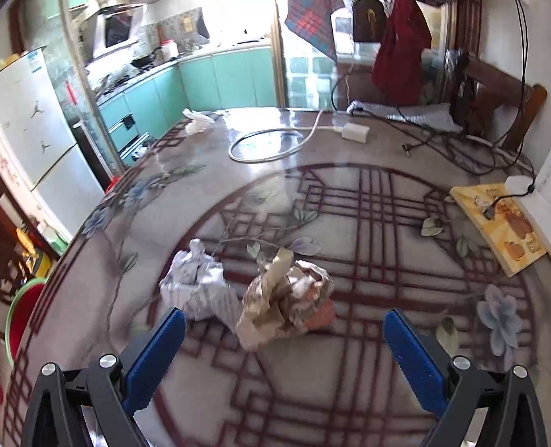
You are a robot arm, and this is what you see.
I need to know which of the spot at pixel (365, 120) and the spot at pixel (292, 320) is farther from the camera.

spot at pixel (365, 120)

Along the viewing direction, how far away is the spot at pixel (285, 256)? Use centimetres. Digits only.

15

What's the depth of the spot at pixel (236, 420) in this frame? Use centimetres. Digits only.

14

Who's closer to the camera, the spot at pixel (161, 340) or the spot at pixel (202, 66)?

spot at pixel (161, 340)

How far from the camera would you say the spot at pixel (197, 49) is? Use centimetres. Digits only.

229

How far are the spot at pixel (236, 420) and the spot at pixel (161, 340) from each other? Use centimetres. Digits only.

12

